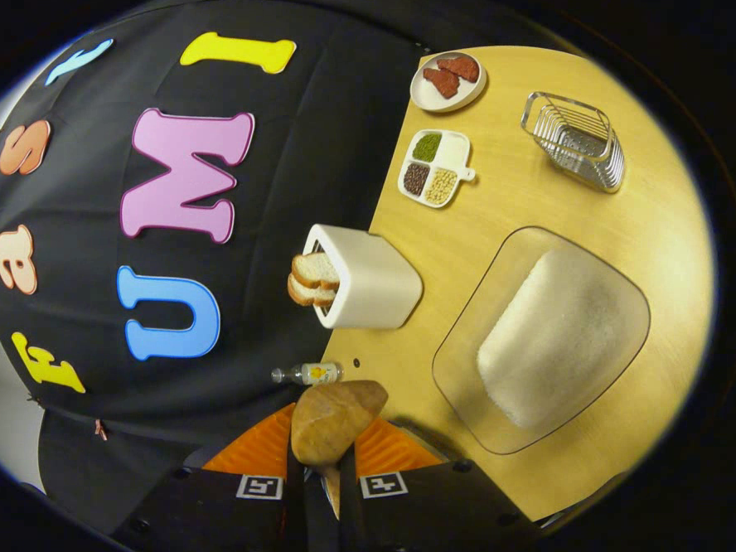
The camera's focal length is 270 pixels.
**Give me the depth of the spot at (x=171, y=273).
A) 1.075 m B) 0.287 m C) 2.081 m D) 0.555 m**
D)

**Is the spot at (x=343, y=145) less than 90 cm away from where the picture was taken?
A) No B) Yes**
B)

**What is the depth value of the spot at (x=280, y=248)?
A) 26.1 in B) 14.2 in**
A)

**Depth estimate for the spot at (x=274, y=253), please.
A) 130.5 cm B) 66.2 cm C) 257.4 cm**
B)

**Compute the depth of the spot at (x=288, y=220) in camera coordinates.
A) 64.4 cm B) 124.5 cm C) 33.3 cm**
A)

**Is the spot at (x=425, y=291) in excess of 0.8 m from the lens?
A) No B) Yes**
A)

